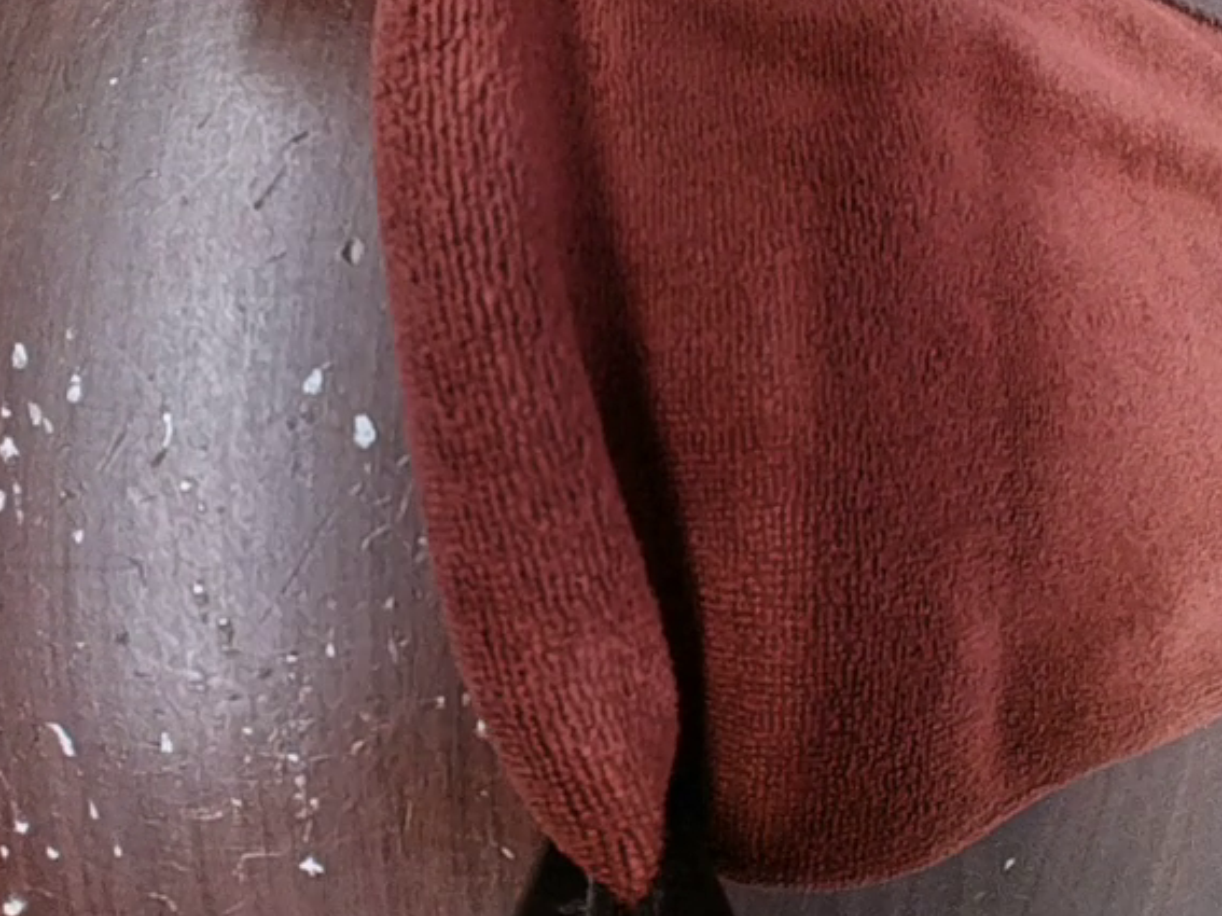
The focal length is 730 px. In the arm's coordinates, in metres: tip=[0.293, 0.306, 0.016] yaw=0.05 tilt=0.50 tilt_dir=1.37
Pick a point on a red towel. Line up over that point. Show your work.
Red towel: pixel (839, 244)
Going straight down, the gripper lands at: (618, 790)
Offset right in the image: about 0.029 m
Offset up in the image: about 0.076 m
Image right, in the arm's axes = (cos(yaw), sin(yaw)) = (cos(0.05), sin(0.05)) = (0.999, 0.050)
Image up, in the arm's axes = (-sin(yaw), cos(yaw)) = (-0.050, 0.999)
Move = offset right * image right + offset up * image up = 0.029 * (0.999, 0.050) + 0.076 * (-0.050, 0.999) = (0.025, 0.077) m
Target = tip + move = (0.293, 0.306) + (0.025, 0.077) = (0.318, 0.383) m
Length of the move = sqrt(0.025^2 + 0.077^2) = 0.081 m
Lined up before the move (within 0.02 m)? 0.081 >= 0.02, so no
